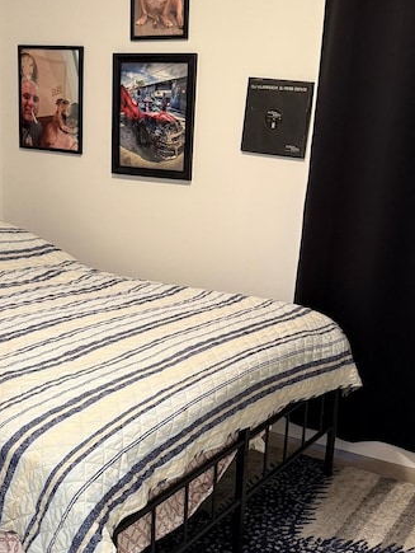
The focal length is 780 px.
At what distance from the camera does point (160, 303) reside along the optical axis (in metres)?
3.20

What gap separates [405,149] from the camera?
3.21 metres

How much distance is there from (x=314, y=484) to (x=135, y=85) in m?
2.05

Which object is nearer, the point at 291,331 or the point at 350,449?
the point at 291,331

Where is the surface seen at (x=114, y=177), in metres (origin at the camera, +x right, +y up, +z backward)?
(-0.47, 0.49, -4.01)

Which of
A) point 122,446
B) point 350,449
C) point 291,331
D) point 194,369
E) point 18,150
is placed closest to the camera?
point 122,446

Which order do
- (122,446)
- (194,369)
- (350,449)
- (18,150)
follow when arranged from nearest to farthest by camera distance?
1. (122,446)
2. (194,369)
3. (350,449)
4. (18,150)

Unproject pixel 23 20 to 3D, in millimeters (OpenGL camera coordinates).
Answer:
(-949, 1297, -4165)

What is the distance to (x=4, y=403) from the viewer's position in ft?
6.60

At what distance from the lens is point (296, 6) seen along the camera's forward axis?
344 cm

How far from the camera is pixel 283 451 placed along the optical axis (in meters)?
3.29

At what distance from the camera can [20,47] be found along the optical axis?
4178mm

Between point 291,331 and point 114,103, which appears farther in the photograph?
point 114,103

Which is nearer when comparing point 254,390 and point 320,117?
point 254,390

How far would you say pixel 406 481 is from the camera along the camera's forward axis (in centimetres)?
333

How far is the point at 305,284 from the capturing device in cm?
346

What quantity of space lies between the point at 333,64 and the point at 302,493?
1759mm

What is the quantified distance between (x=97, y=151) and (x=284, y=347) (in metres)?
1.74

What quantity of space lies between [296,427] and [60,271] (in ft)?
4.38

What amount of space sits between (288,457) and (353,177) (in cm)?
119

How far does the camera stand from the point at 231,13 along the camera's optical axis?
3587 mm

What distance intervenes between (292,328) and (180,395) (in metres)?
0.87

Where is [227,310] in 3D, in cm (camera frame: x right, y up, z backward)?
(8, -14, -311)
